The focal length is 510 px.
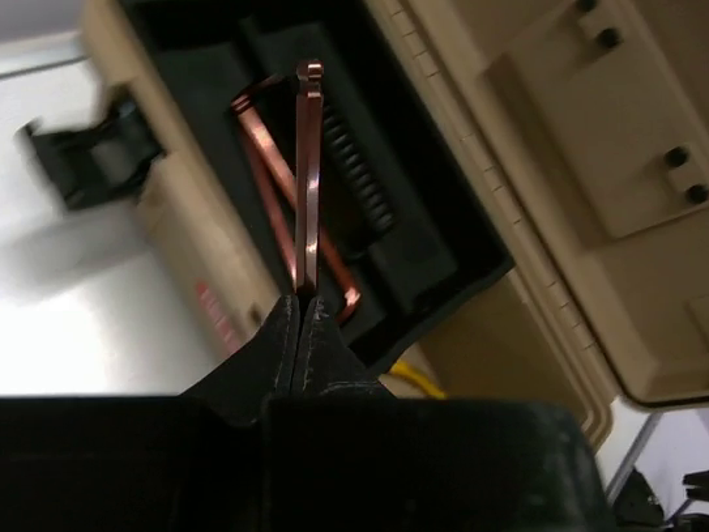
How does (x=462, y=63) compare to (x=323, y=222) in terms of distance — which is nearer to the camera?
(x=323, y=222)

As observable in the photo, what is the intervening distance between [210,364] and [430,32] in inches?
13.02

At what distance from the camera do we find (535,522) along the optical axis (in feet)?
0.10

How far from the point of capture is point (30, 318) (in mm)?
369

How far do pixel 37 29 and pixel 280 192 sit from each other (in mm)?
271

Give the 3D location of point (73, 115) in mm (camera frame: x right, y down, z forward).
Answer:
(-243, -130, 424)

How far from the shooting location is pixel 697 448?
796 mm

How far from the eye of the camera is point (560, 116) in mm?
390

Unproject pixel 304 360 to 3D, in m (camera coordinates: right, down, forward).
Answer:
(-0.009, 0.018, 0.096)

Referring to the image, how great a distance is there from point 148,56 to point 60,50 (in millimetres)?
210

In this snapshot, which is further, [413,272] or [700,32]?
[413,272]

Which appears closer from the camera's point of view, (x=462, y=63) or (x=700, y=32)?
(x=700, y=32)

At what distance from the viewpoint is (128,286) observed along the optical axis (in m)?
0.41

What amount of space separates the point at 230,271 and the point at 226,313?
0.03m

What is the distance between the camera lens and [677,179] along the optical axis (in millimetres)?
356

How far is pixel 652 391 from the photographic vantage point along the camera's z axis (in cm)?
42.3

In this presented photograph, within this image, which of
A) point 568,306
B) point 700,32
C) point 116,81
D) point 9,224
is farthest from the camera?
point 568,306

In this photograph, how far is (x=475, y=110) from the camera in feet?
1.37

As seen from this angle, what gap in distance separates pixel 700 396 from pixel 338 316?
0.904 feet

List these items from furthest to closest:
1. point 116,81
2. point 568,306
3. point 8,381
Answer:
point 568,306 > point 8,381 > point 116,81

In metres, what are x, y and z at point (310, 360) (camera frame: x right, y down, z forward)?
(-0.008, 0.018, 0.096)

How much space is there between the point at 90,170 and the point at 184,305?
172 mm

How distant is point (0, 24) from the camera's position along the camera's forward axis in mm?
393
